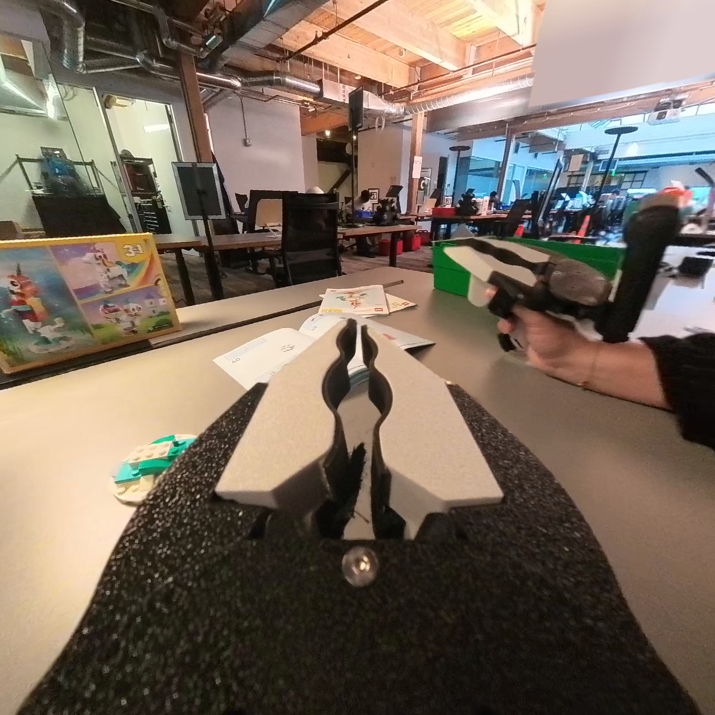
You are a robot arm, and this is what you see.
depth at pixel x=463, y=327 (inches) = 19
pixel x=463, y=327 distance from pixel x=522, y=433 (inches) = 10
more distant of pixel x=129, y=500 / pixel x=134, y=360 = pixel x=134, y=360
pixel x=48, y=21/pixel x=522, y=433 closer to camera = pixel x=522, y=433
